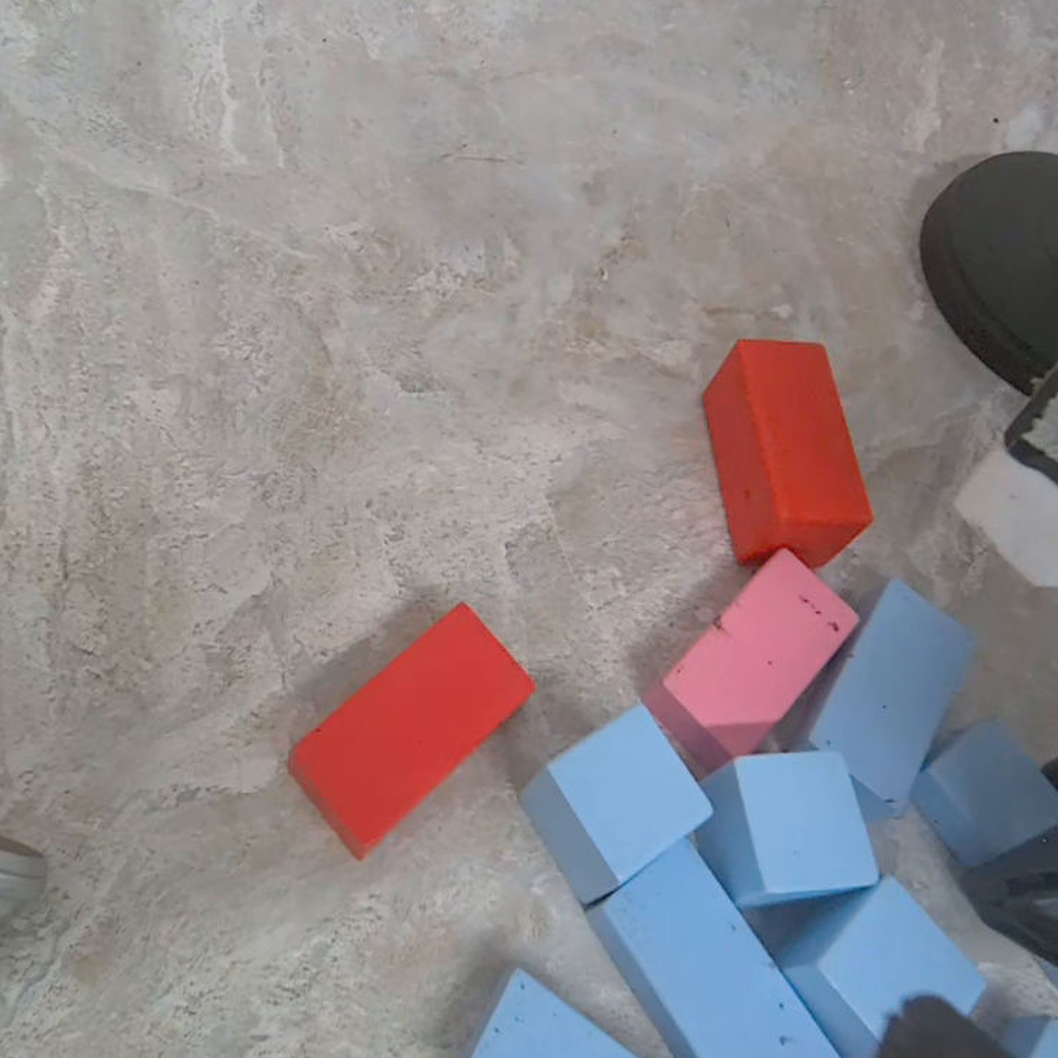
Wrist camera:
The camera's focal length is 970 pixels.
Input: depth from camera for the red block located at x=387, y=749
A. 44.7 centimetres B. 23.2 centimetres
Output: B.
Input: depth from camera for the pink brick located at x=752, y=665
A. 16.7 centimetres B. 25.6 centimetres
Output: B.
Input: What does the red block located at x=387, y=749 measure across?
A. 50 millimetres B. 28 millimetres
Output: B.
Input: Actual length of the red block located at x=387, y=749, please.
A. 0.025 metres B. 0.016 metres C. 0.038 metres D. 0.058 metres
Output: D.
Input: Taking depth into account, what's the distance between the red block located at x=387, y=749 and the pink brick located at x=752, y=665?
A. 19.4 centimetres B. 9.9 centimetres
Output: B.
